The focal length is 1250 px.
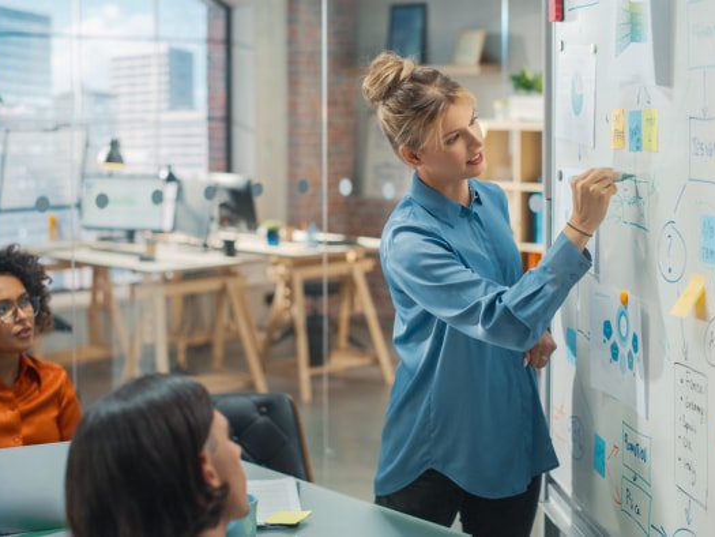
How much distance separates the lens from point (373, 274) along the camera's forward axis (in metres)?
5.35

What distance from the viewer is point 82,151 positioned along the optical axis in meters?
4.74

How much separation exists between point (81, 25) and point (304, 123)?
38.7 inches

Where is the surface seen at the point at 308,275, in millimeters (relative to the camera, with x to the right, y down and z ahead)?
(-206, 31, 5239)

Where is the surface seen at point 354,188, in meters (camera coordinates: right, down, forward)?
(-0.01, -0.33, 5.23)

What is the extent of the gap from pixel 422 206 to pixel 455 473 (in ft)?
1.81

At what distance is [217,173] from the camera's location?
16.5 ft

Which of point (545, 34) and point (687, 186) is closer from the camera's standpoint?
point (687, 186)

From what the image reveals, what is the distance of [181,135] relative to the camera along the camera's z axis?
16.1 ft

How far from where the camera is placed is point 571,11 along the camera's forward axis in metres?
2.68

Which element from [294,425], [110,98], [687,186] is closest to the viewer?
[687,186]

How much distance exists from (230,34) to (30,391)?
2291mm

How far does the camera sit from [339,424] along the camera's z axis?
17.8 ft

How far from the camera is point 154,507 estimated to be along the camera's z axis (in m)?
1.59

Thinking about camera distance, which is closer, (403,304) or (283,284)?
(403,304)

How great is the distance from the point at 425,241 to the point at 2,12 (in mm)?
2652

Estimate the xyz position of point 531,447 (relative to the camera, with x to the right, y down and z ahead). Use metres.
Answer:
(0.37, 0.38, 2.62)

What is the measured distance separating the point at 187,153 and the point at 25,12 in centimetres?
81

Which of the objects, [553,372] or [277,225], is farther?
[277,225]

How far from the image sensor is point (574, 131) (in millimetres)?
2686

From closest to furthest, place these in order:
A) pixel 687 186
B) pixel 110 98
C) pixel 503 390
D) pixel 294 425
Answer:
1. pixel 687 186
2. pixel 503 390
3. pixel 294 425
4. pixel 110 98

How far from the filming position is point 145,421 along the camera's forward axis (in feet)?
5.25

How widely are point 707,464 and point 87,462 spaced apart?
104cm
